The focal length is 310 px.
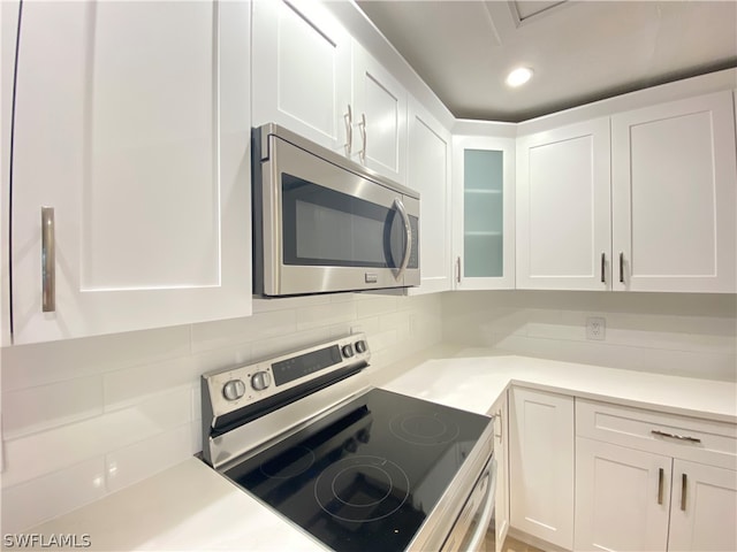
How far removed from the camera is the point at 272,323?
3.52 ft

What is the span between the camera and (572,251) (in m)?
1.68

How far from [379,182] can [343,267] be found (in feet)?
1.05

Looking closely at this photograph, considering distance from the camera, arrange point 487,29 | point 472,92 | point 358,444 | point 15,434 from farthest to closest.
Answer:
point 472,92
point 487,29
point 358,444
point 15,434

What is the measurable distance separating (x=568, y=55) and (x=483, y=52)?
37 centimetres

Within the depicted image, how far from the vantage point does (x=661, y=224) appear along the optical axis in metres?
1.47

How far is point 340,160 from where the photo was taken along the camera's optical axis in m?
0.81

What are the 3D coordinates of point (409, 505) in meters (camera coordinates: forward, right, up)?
(0.71, 0.09, -0.52)

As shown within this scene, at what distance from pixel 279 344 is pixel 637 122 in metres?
1.96

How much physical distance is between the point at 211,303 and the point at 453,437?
852 millimetres

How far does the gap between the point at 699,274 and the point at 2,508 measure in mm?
2378

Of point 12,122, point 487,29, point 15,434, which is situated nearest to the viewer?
point 12,122

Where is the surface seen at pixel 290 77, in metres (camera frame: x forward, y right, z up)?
(0.77, -0.19, 0.49)

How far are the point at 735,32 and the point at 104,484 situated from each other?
252 centimetres

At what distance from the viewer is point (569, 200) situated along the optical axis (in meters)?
1.69

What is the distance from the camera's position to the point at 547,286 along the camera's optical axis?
1740mm

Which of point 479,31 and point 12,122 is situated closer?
point 12,122

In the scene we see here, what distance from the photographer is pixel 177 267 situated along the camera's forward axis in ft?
1.81

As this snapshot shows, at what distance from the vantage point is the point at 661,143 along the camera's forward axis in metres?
1.47

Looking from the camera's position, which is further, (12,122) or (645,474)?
(645,474)

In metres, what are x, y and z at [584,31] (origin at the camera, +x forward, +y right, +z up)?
(1.19, 0.83, 0.94)

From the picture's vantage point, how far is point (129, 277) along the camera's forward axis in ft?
1.61
